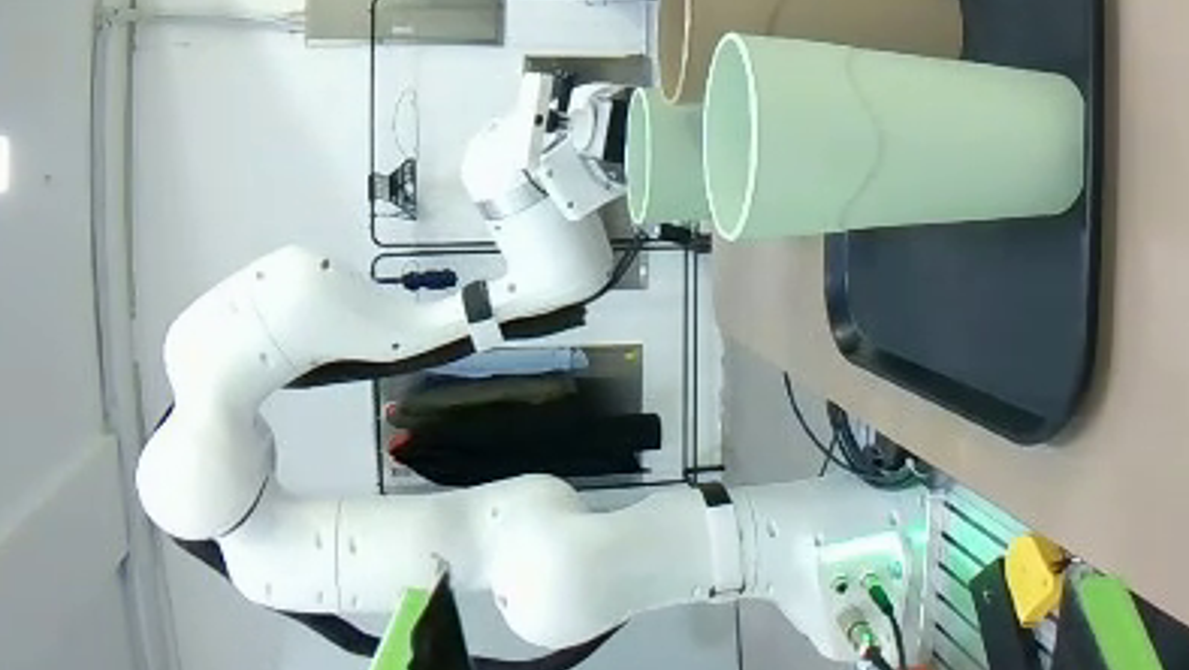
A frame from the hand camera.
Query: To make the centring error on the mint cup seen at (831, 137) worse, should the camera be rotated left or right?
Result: Left.
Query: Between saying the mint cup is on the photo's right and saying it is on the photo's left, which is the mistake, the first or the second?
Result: The second.
